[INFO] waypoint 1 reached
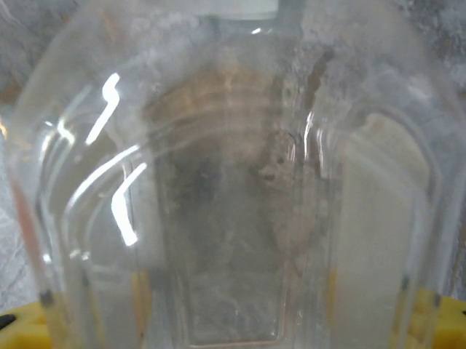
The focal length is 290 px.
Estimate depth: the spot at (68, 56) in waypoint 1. 7.2 cm
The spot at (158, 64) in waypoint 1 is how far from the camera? 7.4 cm
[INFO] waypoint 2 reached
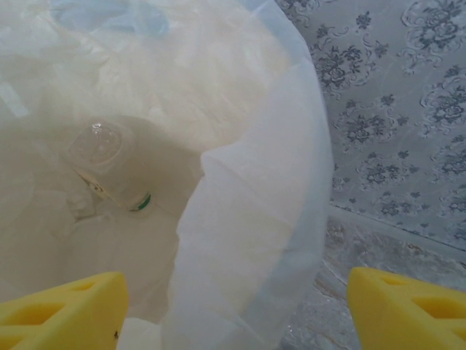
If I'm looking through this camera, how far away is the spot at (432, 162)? 33.0 cm
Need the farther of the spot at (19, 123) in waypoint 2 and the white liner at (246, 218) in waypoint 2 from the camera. the spot at (19, 123) in waypoint 2
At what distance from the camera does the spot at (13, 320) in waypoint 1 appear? 6.2 cm
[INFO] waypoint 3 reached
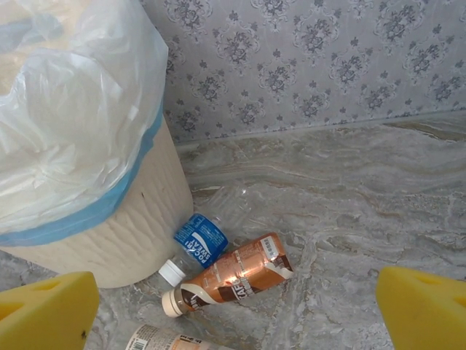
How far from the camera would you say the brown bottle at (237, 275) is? 33.0 cm
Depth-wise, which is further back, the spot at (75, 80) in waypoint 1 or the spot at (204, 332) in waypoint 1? the spot at (204, 332) in waypoint 1
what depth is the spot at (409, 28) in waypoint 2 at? 22.5 cm
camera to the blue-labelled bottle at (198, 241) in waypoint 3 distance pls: 35.7 cm
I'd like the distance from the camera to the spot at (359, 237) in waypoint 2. 43.3 cm
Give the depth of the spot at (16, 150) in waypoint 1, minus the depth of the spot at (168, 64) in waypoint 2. -15.8 cm
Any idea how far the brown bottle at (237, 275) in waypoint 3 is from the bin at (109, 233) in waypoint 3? 14.9 cm
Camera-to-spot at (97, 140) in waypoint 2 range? 29.8 cm
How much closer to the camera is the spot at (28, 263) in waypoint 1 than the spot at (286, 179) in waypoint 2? 2.6 cm
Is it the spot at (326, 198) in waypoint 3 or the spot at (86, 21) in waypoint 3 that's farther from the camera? the spot at (326, 198) in waypoint 3
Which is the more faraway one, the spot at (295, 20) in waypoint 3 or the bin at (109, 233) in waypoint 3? the spot at (295, 20) in waypoint 3
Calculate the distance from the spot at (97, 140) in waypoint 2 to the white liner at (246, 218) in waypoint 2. 24.8 cm
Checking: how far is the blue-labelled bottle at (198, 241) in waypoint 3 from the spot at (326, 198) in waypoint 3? 20.6 cm
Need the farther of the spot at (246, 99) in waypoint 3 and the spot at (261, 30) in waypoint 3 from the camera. the spot at (246, 99) in waypoint 3
